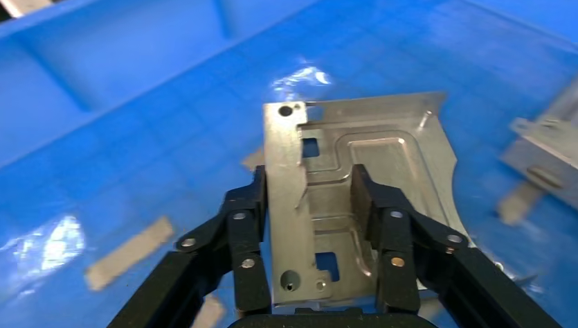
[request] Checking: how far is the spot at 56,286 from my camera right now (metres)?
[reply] Approximately 0.188 m.
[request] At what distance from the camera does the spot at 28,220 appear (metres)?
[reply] Approximately 0.215 m.
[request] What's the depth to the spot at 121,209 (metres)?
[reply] Approximately 0.217 m.
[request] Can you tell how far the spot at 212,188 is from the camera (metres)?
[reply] Approximately 0.222 m.
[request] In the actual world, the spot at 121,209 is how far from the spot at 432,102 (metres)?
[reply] Approximately 0.232 m.
